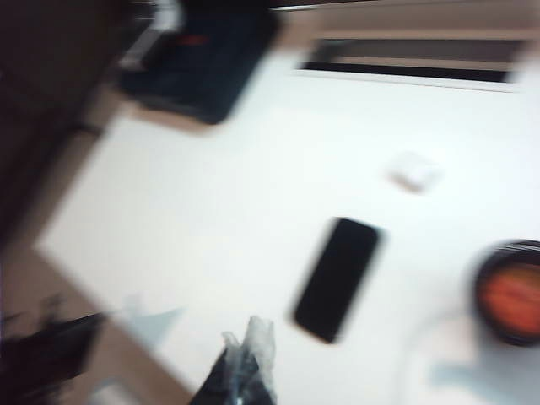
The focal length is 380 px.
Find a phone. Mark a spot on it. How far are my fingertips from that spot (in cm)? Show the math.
Where the fingertips would meet: at (238, 350), depth ≈ 9.6 cm
Phone: at (340, 269), depth ≈ 52.2 cm
Ahead = object depth - fingertip depth = 52.2 - 9.6 = 42.6 cm
Right of the fingertips ≈ 9.8 cm
Down from the fingertips ≈ 5.6 cm
Distance = sqrt(ahead^2 + right^2 + down^2) = sqrt(42.6^2 + 9.8^2 + 5.6^2) = 44.1 cm
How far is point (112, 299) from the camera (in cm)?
75.4
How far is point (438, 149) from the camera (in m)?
0.53
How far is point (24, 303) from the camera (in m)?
1.84
